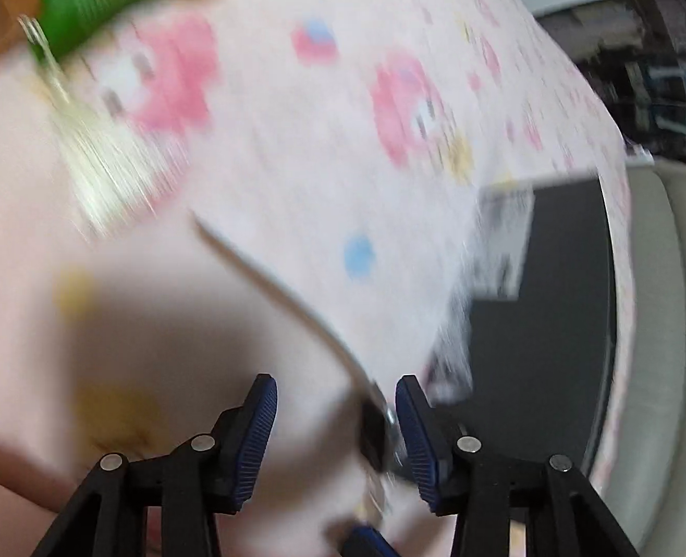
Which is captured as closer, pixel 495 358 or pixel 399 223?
pixel 495 358

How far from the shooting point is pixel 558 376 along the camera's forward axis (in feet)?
0.433

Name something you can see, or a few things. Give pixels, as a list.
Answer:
- green tube (90,3)

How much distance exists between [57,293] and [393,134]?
0.203 m

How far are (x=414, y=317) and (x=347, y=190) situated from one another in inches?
3.43

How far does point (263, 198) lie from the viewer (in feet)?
0.465

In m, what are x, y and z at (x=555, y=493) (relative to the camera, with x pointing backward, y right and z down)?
(-0.048, 0.049, 0.047)

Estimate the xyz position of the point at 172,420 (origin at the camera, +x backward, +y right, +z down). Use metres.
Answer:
(-0.118, -0.077, 0.063)

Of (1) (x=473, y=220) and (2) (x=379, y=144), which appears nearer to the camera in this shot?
(2) (x=379, y=144)

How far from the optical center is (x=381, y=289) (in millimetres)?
179

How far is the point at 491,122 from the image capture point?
0.293m

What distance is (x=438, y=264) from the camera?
0.692ft

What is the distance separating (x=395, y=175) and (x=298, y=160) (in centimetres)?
6.6

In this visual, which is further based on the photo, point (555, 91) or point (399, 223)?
point (555, 91)

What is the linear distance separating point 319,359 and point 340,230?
0.067m

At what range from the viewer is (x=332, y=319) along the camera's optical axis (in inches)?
6.35

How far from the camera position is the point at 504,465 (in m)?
0.061

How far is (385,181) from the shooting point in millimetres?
184
